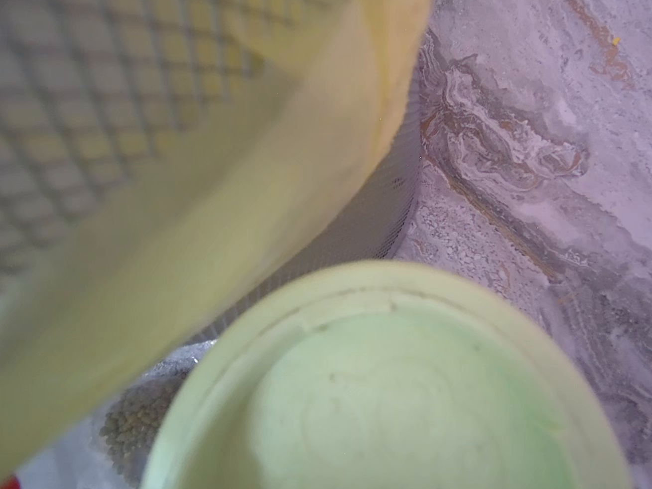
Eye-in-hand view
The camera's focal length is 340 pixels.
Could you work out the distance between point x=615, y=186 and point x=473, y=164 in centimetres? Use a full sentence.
Point x=615, y=186 and point x=473, y=164 are 8.0 centimeters apart.
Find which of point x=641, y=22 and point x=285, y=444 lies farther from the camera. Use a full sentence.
Of point x=641, y=22 and point x=285, y=444, the more distant from the viewpoint is point x=641, y=22.
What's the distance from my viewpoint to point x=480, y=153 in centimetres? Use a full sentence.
The depth at point x=480, y=153 is 19.3 centimeters.
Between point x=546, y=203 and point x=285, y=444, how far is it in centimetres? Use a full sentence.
Point x=546, y=203 lies at a distance from point x=285, y=444 of about 18.1 centimeters.
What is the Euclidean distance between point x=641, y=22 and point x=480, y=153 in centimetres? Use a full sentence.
Point x=641, y=22 and point x=480, y=153 sit about 12.6 centimeters from each other.
